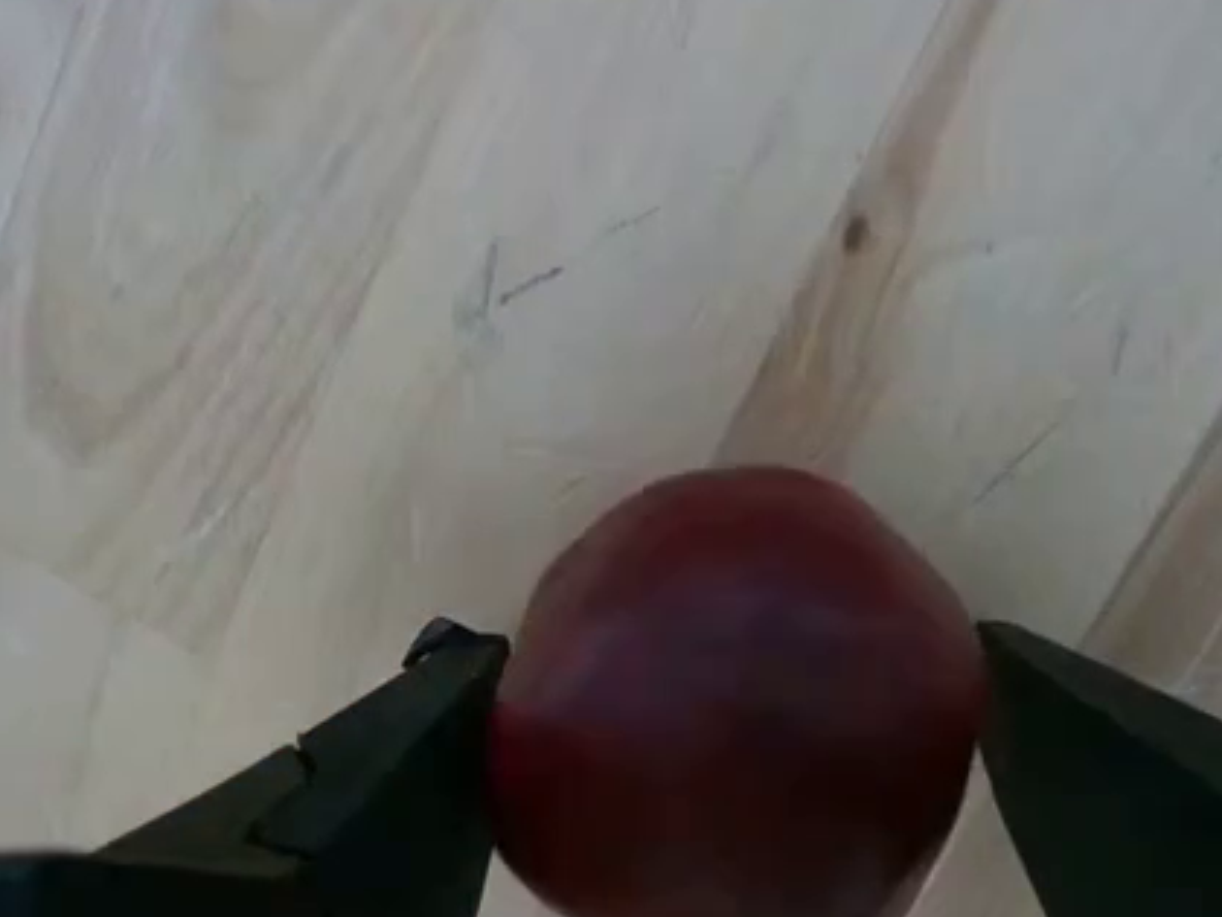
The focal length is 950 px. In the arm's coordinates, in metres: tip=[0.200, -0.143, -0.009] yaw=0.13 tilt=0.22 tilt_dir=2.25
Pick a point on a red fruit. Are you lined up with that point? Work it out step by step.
Red fruit: at (737, 726)
Where the gripper would land: (737, 655)
Offset right in the picture ≈ 0.001 m
Offset up in the picture ≈ 0.004 m
Picture right, in the arm's axes = (cos(yaw), sin(yaw)) = (cos(0.13), sin(0.13)) = (0.992, 0.130)
Picture up, in the arm's axes = (-sin(yaw), cos(yaw)) = (-0.130, 0.992)
Move = offset right × picture right + offset up × picture up = 0.001 × (0.992, 0.130) + 0.004 × (-0.130, 0.992) = (0.000, 0.004) m
New position = tip + move = (0.200, -0.143) + (0.000, 0.004) = (0.200, -0.139) m
Distance to move = √(0.000² + 0.004²) = 0.004 m
Lined up (within 0.02 m)? 0.004 < 0.02, so yes
